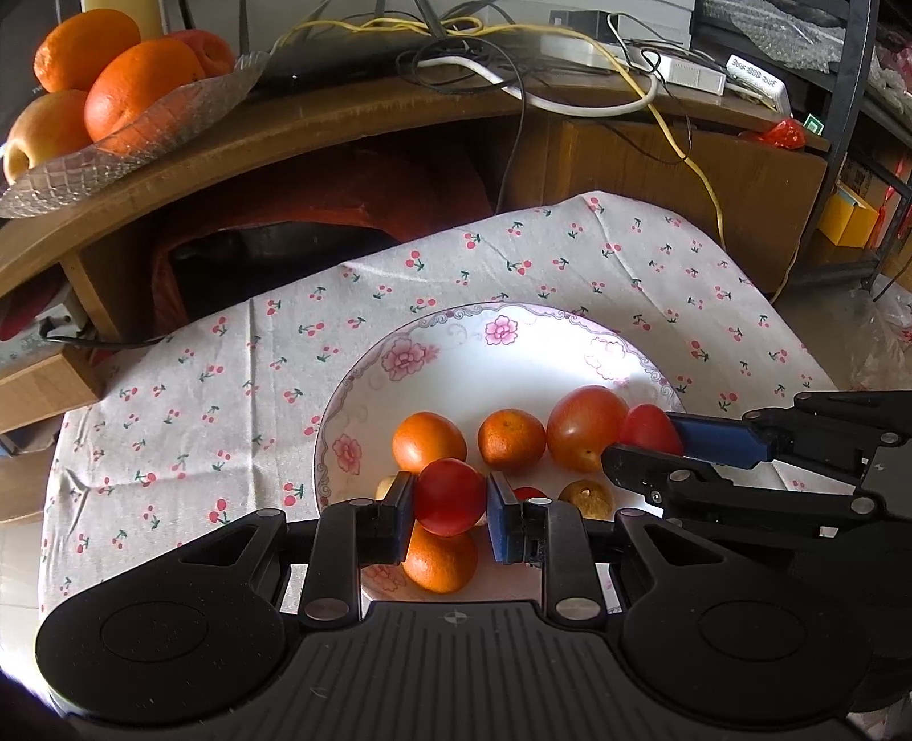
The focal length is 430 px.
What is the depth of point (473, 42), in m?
0.31
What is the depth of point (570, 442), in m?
0.19
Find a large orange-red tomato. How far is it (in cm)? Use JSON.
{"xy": [587, 428], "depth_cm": 18.2}
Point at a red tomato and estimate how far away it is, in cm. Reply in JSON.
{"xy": [450, 496], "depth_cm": 14.1}
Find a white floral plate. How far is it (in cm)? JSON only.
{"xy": [502, 365], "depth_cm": 24.4}
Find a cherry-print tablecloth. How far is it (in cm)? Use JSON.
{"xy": [227, 354], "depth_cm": 27.4}
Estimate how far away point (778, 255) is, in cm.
45.2
